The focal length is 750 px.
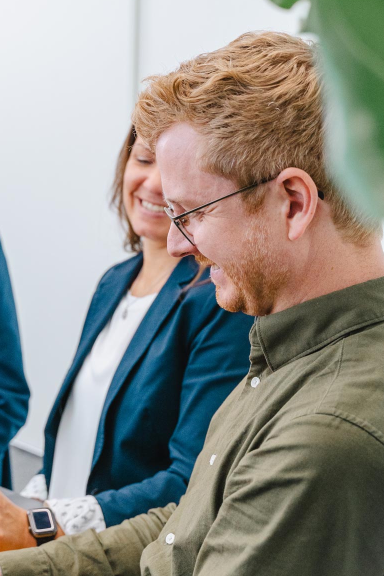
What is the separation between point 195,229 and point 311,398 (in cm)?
28

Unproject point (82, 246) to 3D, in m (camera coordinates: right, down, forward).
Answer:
(-0.48, -0.18, 3.27)

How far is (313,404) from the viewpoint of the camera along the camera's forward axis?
693mm

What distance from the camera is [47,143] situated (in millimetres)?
3323

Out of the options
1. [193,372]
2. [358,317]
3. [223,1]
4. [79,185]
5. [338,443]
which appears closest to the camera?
[338,443]

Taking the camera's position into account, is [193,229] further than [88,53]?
No

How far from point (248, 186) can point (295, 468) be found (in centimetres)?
31

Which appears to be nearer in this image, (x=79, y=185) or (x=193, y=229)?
(x=193, y=229)

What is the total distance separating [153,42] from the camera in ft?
9.64

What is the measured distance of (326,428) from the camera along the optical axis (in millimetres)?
652

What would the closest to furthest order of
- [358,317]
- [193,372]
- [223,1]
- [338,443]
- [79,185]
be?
[338,443]
[358,317]
[193,372]
[223,1]
[79,185]

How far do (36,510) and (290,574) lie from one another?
2.22 feet

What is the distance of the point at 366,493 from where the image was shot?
631 millimetres

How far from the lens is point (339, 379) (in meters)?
0.71

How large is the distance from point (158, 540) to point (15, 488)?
7.37ft

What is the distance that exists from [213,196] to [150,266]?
0.84 meters

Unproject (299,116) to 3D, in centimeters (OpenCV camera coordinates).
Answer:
(11, -18, 78)

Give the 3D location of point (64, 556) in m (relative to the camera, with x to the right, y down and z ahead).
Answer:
(-0.19, 0.40, 1.09)

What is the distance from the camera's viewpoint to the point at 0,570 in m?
1.02

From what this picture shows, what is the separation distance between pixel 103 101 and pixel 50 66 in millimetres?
349

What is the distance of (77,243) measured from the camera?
10.8 feet

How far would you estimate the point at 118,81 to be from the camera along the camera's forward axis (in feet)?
9.94

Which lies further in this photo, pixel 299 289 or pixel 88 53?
pixel 88 53
